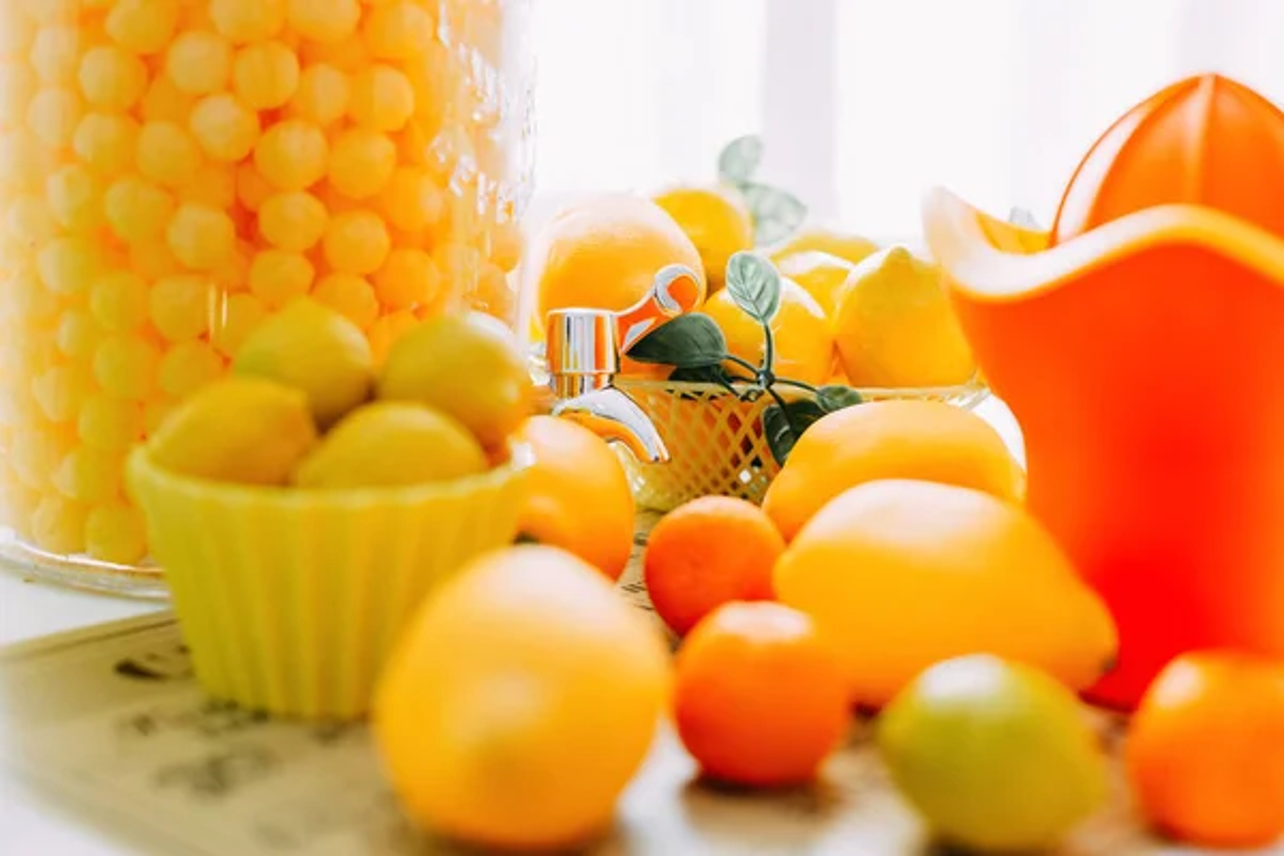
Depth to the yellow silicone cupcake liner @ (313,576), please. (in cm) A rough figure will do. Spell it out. Fifty-eight centimetres
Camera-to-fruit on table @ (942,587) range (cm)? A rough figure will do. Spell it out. Fifty-nine centimetres
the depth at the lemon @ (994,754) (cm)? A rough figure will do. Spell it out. Fifty-one centimetres
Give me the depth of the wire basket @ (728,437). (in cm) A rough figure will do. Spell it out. Eighty-three centimetres
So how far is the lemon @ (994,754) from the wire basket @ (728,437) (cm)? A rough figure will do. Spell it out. Thirty-three centimetres
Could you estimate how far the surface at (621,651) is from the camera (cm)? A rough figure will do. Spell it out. Fifty-two centimetres
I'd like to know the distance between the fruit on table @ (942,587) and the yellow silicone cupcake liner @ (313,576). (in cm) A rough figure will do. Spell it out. Seventeen centimetres
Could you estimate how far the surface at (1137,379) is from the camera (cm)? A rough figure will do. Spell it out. Fifty-eight centimetres
